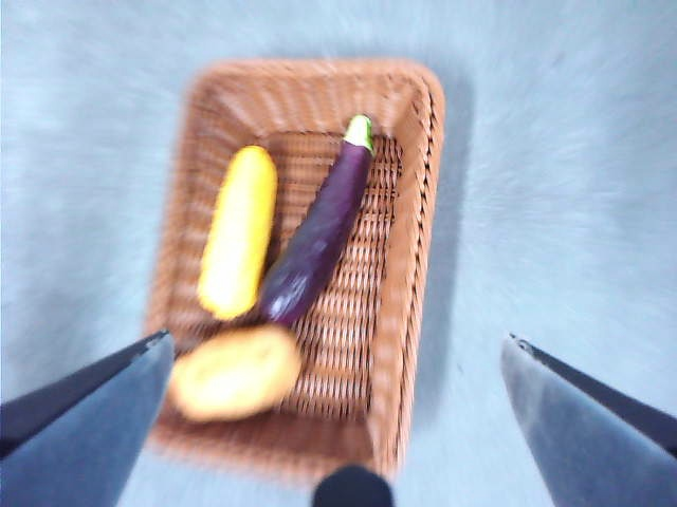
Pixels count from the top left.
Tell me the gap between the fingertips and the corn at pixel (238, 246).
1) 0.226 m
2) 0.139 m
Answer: 1
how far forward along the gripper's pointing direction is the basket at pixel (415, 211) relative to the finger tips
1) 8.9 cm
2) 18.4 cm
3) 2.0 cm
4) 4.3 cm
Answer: 2
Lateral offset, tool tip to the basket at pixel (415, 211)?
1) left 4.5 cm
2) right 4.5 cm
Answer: 2
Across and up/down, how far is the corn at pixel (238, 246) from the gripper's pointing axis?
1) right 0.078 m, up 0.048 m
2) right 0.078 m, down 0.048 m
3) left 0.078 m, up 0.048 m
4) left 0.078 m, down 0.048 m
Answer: 4
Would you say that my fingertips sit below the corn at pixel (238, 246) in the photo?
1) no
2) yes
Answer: 2
